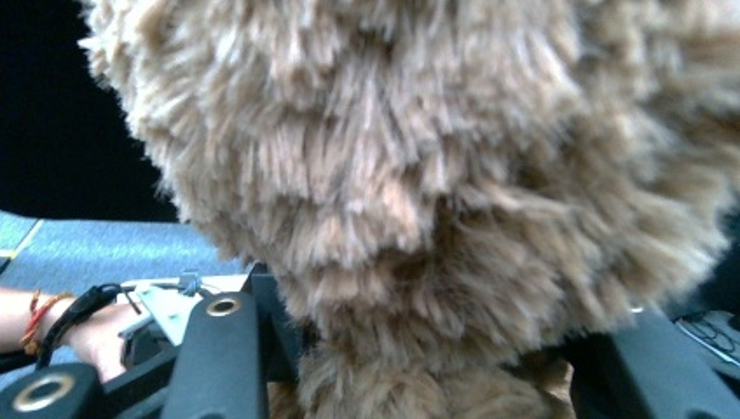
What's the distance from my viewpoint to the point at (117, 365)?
327 millimetres.

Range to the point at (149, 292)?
315 millimetres.

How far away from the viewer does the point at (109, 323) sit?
337 millimetres.

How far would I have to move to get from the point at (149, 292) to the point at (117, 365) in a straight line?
76 millimetres.

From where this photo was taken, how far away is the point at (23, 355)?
369 millimetres.

